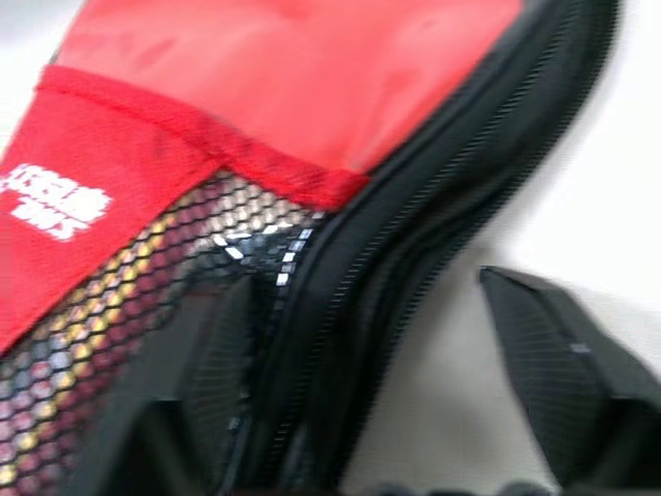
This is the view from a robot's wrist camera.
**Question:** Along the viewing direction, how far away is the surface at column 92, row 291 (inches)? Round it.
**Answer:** approx. 4 in

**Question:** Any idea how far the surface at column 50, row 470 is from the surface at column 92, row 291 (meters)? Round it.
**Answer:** approx. 0.04 m

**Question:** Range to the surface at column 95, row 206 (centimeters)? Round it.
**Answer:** approx. 10 cm

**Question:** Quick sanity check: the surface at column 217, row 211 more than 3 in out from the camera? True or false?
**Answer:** true

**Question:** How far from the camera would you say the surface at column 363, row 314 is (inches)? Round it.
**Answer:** approx. 4 in

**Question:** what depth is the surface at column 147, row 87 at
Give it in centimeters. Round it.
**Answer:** approx. 11 cm

